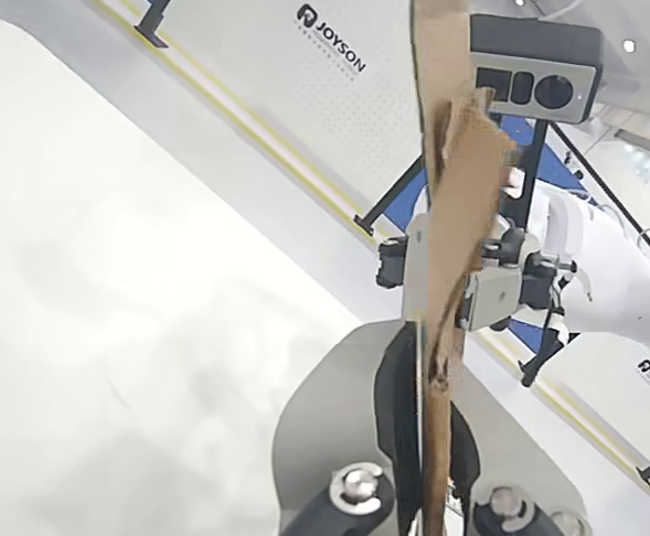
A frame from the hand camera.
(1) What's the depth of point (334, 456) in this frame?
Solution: 3.5 inches
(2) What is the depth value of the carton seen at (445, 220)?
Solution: 3.9 inches
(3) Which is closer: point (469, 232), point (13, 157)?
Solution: point (469, 232)
